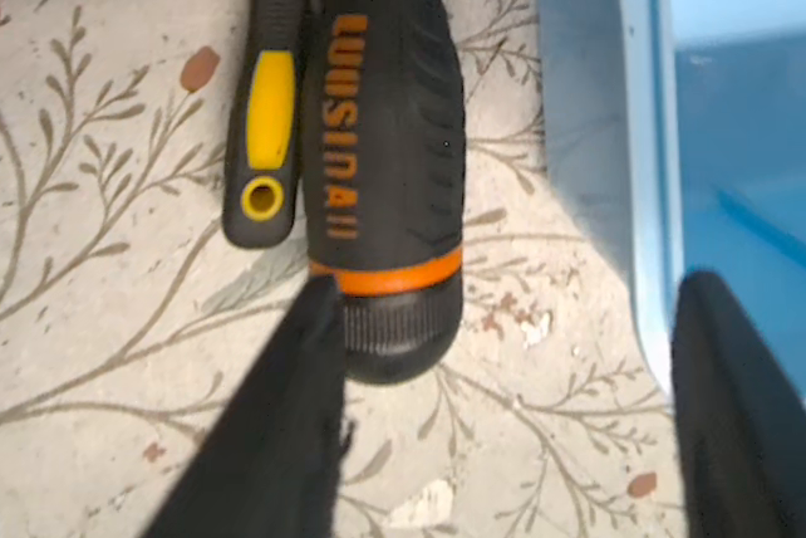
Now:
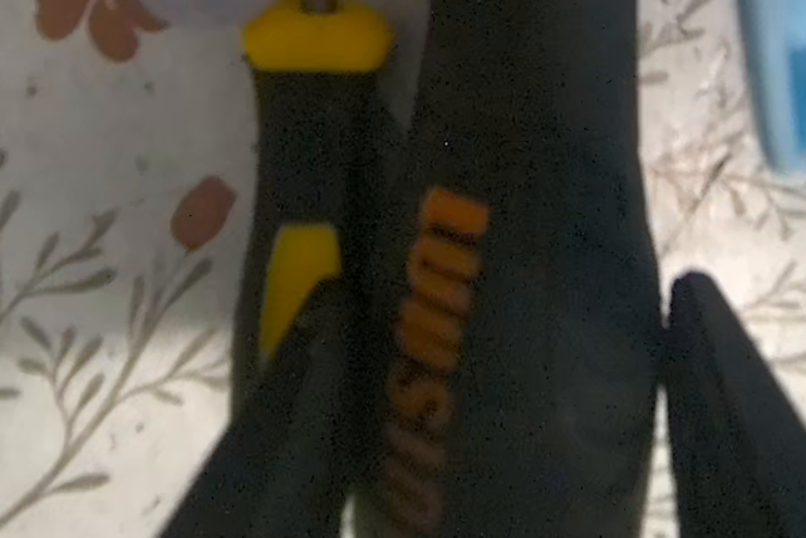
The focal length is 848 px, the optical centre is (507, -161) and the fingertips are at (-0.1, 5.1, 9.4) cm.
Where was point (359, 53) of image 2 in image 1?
out of view
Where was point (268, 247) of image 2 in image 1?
[253, 68]
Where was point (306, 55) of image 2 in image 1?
out of view
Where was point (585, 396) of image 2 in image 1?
[422, 99]
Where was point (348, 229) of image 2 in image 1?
[297, 55]
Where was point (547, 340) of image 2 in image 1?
[401, 71]
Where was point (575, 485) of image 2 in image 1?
[420, 143]
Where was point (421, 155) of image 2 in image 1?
[331, 3]
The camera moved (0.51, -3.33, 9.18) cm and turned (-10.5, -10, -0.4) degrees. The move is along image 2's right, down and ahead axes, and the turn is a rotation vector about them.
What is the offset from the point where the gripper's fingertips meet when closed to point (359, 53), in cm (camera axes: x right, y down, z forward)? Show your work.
Match in image 1: out of view, so can't triangulate
Depth ≈ 10.0 cm
Right of the camera = (x − centre x) × depth ÷ focal length = (359 − 507) × 10.0 ÷ 848 = -1.7 cm
Down from the camera = (y − centre y) × depth ÷ focal length = (53 − (-161)) × 10.0 ÷ 848 = 2.5 cm
From the fingertips = (right, down, depth) − fingertips = (-1.7, 2.5, 10.0) − (-0.1, 5.1, 9.4) = (-1.6, -2.6, 0.6) cm
Between the fingers? no
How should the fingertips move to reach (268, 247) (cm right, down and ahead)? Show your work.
Match in image 1: (253, 68)
Lens distortion: small
Without the rotation = (253, 68) rotated by (10.5, 10, 0.4) degrees = (412, -99)
Shift in y = -99 − 247 = -346 px
Pixels from centre = -99 − (-161) = 62 px
Depth = (focal length × move down − pixels from centre × move ahead) ÷ shift = (848 × (-3.33) − 62 × 9.18) ÷ (-346) = (-2823.84 − 569.16) ÷ (-346) = -3393 ÷ (-346) = 9.8 cm
Right of the camera ≈ -2.8 cm
Down from the camera ≈ 4.4 cm
From the fingertips = (right, down, depth) − fingertips = (-2.8, 4.4, 9.8) − (-0.1, 5.1, 9.4) = (-2.7, -0.7, 0.4) cm
Between the fingers? maybe
